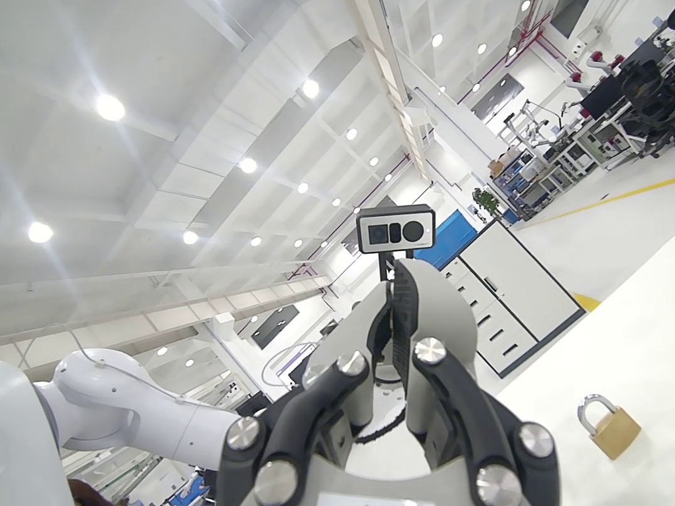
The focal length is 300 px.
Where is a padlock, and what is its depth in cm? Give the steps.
Pixel: (616, 430)
Endpoints: (590, 438), (621, 407)
Apparent size = √((621 − 590)² + (438 − 407)²) = 44 px
Real size ≈ 4.3 cm
Distance from the camera = focal length × real size / apparent size = 300 × 4.3 / 44 = 29.3 cm
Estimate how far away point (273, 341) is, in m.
6.877
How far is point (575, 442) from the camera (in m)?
0.346
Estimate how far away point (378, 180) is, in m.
7.201
